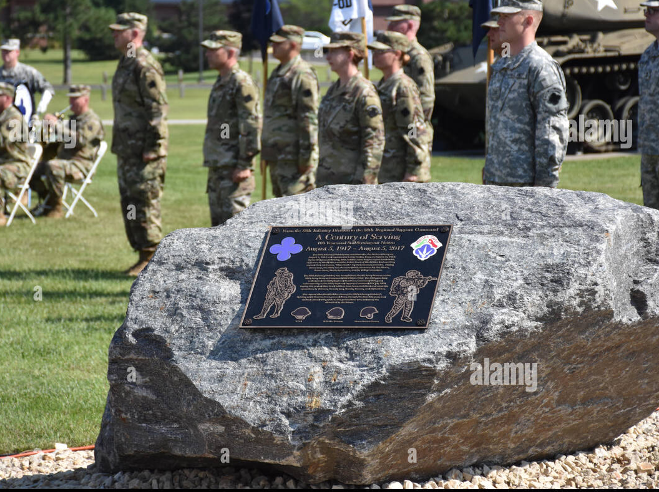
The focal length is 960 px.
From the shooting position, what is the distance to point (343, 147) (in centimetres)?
721

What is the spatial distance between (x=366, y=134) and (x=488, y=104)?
1343 mm

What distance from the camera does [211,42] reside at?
801 cm

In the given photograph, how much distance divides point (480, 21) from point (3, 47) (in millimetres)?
7266

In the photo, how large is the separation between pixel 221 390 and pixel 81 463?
4.39 ft

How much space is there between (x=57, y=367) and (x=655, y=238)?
3835 millimetres

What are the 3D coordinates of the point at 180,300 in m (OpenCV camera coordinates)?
(-0.61, 0.23, 3.95)

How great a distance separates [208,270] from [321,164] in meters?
3.37

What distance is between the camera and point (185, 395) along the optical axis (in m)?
3.72

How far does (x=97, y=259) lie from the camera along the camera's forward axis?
9.63 metres

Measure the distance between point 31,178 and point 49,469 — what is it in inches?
322

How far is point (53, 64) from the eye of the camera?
165 ft

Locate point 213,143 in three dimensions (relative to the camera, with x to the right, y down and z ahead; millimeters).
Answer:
(-989, -875, 8158)

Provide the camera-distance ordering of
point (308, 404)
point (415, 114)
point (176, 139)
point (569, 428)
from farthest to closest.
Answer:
point (176, 139)
point (415, 114)
point (569, 428)
point (308, 404)

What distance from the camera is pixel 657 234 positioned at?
4.16m

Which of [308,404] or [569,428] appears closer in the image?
[308,404]

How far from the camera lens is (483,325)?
11.9ft

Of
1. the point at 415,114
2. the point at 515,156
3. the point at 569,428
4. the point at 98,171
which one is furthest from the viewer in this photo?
the point at 98,171

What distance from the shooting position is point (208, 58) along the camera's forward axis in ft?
26.7

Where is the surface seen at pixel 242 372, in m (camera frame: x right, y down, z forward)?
(-0.33, 0.48, 3.68)

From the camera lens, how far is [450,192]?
4458mm
